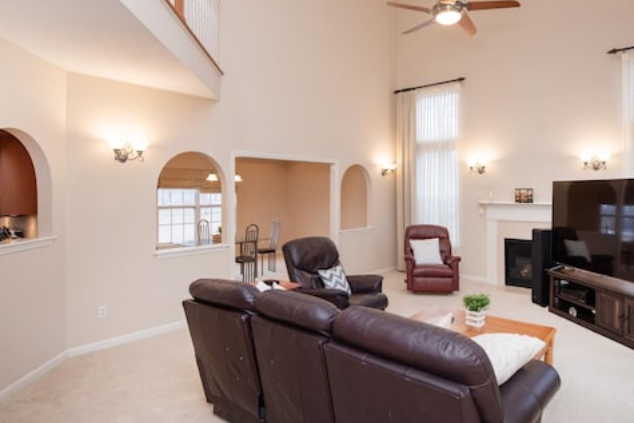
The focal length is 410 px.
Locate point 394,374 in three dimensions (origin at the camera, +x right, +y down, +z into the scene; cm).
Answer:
(32, 66, 169)

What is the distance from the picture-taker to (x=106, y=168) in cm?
437

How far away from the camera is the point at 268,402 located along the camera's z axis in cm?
250

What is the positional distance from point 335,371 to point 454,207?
5.74 meters

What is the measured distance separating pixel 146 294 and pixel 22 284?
124 cm

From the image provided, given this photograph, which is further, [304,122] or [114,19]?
[304,122]

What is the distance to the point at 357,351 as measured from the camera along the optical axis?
186cm

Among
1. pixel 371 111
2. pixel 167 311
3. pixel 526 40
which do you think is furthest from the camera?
pixel 371 111

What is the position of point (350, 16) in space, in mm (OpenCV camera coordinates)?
(604, -3462, 7025)

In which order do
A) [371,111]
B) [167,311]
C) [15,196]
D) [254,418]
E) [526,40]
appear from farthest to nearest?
[371,111] → [526,40] → [167,311] → [15,196] → [254,418]

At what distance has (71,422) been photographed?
120 inches

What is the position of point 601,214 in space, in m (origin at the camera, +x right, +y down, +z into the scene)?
(3.24, 0.03, 4.40)

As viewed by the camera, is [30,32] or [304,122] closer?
[30,32]

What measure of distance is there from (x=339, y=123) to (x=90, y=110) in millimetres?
3763

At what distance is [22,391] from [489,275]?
608 cm

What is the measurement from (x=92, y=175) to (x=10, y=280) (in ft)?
4.01

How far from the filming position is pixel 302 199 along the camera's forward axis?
9975 mm

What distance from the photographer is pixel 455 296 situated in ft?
20.0

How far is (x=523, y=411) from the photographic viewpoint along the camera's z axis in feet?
5.63

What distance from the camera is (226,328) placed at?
2.57 m

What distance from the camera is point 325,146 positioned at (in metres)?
6.62

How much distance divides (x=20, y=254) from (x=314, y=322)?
114 inches

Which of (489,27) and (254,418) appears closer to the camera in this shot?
(254,418)
